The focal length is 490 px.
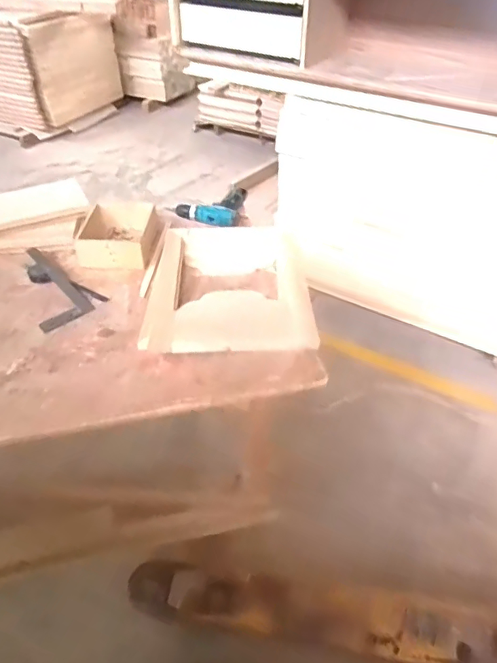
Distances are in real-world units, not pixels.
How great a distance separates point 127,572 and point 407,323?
1596 millimetres

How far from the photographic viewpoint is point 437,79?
1.750m

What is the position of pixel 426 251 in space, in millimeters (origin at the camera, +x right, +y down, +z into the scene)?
(756, -340, 2081)

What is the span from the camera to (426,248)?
208.0cm

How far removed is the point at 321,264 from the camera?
89.85 inches

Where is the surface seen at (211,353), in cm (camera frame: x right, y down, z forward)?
(-7.8, 4.6, 103.5)

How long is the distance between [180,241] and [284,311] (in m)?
0.394

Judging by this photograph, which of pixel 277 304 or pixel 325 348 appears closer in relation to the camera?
pixel 277 304

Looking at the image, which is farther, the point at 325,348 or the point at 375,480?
the point at 325,348

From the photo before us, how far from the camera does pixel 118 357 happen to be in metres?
1.040

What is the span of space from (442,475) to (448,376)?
1.457 feet

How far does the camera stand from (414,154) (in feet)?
6.313

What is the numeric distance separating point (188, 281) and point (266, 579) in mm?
813

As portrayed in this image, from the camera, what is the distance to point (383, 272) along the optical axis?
86.69 inches

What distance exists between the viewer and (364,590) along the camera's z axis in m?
1.236

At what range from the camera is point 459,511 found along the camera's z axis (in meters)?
1.679

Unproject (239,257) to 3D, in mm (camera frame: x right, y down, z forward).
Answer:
(-25, -202, 1335)

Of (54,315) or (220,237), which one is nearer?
(54,315)

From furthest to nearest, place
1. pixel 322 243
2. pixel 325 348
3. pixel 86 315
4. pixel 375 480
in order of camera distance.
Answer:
pixel 322 243
pixel 325 348
pixel 375 480
pixel 86 315

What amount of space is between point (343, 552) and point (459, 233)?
1343 millimetres

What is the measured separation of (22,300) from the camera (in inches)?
46.55

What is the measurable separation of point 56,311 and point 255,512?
768mm

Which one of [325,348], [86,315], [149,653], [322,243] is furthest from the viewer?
[322,243]
